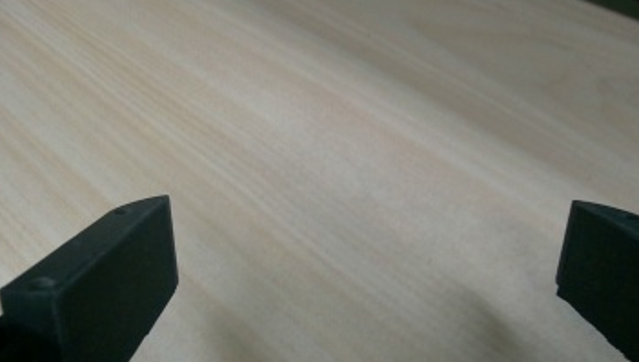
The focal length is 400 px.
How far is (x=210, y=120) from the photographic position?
0.679 ft

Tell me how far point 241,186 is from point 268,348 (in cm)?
7.3

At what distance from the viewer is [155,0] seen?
260mm

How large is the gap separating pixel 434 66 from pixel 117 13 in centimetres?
20.1

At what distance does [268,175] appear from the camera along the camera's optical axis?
189 millimetres

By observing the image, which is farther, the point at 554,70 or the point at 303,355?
the point at 554,70

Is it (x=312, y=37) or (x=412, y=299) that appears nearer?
(x=412, y=299)

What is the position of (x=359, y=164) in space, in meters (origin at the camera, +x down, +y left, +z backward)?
(-0.008, -0.019, -0.189)

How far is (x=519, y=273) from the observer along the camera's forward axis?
0.156 meters

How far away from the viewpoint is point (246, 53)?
0.757 feet

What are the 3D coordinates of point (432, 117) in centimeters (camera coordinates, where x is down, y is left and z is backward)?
(-3.3, -5.8, -20.1)

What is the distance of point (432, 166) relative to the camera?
18.7 centimetres

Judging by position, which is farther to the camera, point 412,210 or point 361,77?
point 361,77

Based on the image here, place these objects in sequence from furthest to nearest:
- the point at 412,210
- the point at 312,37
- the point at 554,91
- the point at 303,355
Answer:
the point at 312,37
the point at 554,91
the point at 412,210
the point at 303,355

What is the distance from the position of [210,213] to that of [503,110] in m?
0.154

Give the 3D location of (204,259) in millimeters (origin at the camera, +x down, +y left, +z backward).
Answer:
(33, 48, -168)

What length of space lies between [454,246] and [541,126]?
8.2 cm

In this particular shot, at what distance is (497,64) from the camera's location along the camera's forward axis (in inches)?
8.39

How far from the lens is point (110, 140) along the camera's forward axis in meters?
0.201

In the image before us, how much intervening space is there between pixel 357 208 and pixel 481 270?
58 millimetres

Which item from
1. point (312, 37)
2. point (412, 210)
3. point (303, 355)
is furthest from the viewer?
point (312, 37)

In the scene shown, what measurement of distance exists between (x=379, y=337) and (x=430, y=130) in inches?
4.06

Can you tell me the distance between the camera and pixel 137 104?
0.214 meters
